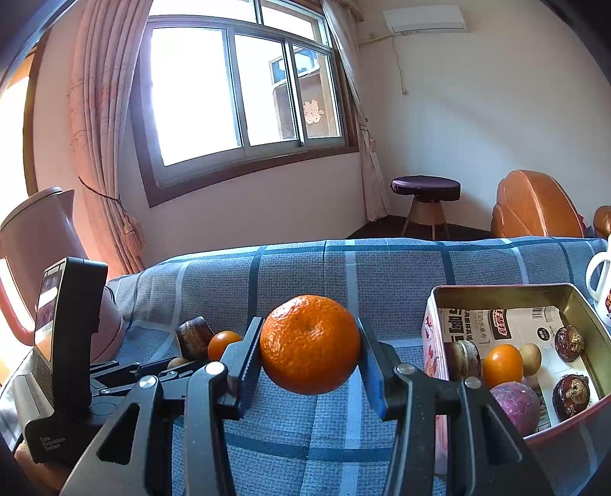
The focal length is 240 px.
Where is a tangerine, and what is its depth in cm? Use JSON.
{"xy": [310, 344], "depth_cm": 8.7}
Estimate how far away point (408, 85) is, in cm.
163.4
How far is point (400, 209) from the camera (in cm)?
228.8
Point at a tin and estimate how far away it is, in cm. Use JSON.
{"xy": [497, 292], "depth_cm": 17.1}
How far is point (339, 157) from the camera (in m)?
1.814
